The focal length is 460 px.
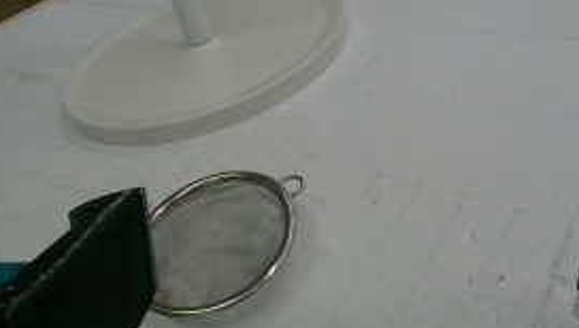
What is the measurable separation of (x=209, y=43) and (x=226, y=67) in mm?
47

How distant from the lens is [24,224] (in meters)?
0.247

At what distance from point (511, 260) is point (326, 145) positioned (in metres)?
0.104

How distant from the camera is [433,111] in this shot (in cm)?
22.8

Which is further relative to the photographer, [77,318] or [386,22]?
[386,22]

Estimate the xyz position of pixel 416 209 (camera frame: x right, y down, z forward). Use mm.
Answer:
(51, 18, 182)

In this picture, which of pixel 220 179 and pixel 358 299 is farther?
pixel 220 179

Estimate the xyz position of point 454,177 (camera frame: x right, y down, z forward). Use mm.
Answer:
(69, 6, 190)

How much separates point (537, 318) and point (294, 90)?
180 millimetres

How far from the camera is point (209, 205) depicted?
21.9 centimetres

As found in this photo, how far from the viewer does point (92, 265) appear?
7.4 centimetres

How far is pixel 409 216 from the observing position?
18.1cm

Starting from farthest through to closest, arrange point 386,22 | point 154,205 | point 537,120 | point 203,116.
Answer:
point 386,22 > point 203,116 > point 154,205 > point 537,120

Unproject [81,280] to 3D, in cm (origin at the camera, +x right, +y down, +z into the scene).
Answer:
(-3.1, 1.8, 7.1)

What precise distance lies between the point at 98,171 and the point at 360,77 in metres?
0.158

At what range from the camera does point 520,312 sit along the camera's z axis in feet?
0.457

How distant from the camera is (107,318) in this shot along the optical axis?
0.076 metres

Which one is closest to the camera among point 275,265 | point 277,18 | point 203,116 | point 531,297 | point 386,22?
point 531,297

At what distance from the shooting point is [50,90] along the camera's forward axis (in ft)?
1.226

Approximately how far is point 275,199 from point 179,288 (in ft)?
0.179

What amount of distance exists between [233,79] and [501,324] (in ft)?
0.665

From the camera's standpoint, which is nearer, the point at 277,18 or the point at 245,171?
the point at 245,171

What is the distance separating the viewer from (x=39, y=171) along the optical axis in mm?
284
